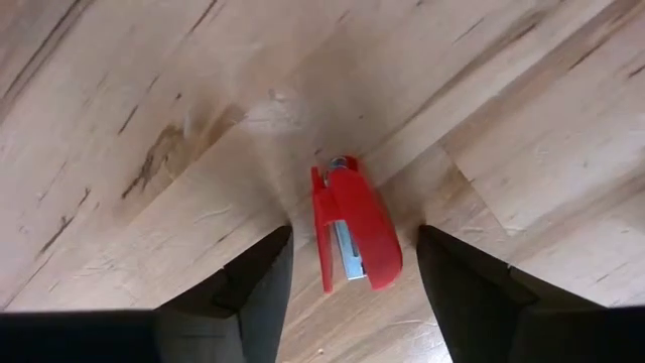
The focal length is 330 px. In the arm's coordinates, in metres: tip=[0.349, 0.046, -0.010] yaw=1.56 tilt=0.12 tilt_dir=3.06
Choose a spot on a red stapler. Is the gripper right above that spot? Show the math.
Red stapler: at (358, 256)
Going straight down, the gripper lands at: (360, 237)
Gap right in the image: about -0.001 m
Gap up in the image: about -0.003 m
Image right, in the arm's axes = (cos(yaw), sin(yaw)) = (cos(1.56), sin(1.56)) = (0.011, 1.000)
Image up, in the arm's axes = (-sin(yaw), cos(yaw)) = (-1.000, 0.011)
Move = gap right * image right + gap up * image up = -0.001 * (0.011, 1.000) + (-0.003) * (-1.000, 0.011) = (0.003, -0.001) m
Target = tip + move = (0.349, 0.046) + (0.003, -0.001) = (0.352, 0.045) m
Distance to move = sqrt(0.003^2 + (-0.001)^2) = 0.003 m
Lined up (within 0.02 m)? 0.003 < 0.02, so yes
